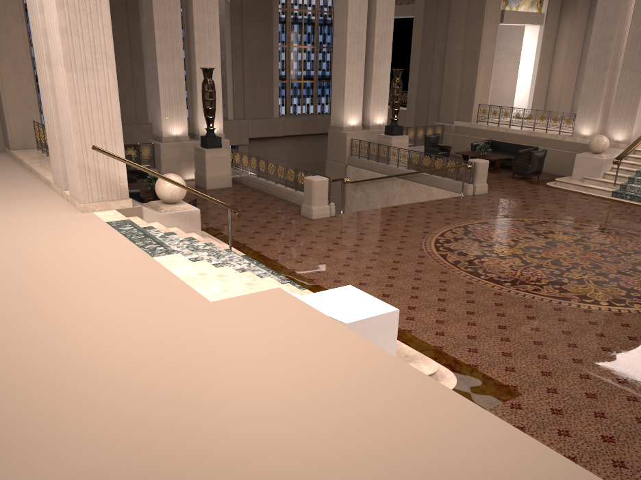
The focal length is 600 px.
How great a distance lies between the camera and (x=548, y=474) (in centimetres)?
335

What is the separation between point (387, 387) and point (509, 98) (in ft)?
80.5

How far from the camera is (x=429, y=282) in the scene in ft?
30.2

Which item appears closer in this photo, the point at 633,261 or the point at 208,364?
the point at 208,364

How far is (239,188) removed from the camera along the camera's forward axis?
15415 millimetres

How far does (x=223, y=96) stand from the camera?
24264 millimetres

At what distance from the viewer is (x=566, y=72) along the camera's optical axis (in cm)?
2340

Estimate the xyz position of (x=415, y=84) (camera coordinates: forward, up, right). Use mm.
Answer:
(23261, 5697, 3499)

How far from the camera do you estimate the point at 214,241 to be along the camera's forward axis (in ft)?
32.5

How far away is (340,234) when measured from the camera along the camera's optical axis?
1158cm

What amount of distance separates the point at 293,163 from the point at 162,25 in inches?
467

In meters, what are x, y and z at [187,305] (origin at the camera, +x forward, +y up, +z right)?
(5.60, -0.62, -1.25)

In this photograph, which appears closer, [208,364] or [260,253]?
[208,364]

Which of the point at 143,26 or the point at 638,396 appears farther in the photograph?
the point at 143,26

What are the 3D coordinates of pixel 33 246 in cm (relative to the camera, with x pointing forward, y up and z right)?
(724, -8, -345)

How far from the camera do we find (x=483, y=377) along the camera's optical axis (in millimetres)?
6393

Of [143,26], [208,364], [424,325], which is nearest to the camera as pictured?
[208,364]

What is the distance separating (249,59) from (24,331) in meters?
20.6

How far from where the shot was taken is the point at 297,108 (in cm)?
2657

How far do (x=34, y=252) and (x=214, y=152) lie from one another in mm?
8406

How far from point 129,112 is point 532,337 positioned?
59.6ft

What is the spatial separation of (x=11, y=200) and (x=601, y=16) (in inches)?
601

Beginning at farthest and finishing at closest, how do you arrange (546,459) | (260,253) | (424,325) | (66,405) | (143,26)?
(143,26) > (260,253) > (424,325) > (66,405) > (546,459)
